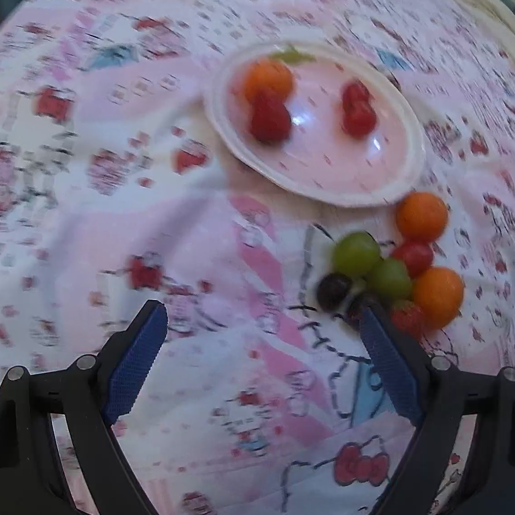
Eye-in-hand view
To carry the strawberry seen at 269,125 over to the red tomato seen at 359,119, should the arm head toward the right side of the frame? yes
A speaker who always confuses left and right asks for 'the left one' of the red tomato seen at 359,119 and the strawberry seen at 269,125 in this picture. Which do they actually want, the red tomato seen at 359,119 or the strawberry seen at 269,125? the red tomato
